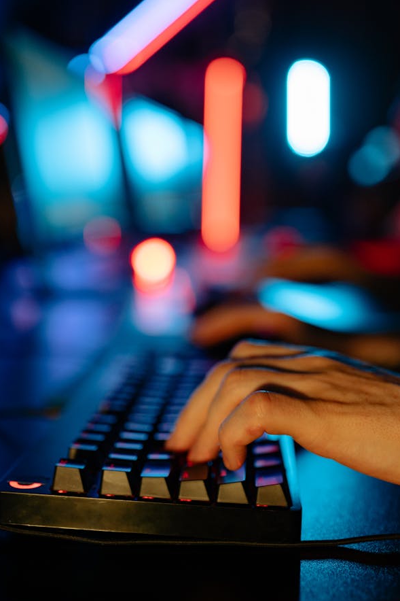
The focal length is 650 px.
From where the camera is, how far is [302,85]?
5509 mm

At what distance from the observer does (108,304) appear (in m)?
1.12

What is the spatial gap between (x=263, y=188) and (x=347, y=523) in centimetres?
446

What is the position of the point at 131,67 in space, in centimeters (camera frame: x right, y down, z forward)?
(-16, -56, 159)

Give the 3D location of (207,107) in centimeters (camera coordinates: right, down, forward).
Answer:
(3, -71, 243)

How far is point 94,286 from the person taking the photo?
1250mm

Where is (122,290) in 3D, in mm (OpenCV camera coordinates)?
(-147, -19, 1245)

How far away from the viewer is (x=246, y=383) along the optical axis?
418mm

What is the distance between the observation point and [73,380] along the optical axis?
653mm

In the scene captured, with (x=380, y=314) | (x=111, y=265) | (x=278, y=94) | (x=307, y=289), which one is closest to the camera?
(x=380, y=314)

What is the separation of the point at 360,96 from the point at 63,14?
3.17 metres

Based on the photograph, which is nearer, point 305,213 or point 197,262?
point 197,262

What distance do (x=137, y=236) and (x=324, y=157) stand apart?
452cm

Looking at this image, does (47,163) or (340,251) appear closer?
(47,163)

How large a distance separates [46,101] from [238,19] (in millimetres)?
3679

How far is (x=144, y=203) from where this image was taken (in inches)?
62.4

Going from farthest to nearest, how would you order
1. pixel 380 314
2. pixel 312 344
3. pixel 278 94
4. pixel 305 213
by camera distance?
pixel 278 94, pixel 305 213, pixel 380 314, pixel 312 344

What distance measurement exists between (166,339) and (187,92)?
3.11m

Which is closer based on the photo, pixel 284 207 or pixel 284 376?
pixel 284 376

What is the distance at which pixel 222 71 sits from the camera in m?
2.73

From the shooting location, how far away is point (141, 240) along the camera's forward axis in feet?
5.14

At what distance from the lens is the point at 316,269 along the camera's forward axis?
139 cm

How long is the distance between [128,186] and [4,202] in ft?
1.22
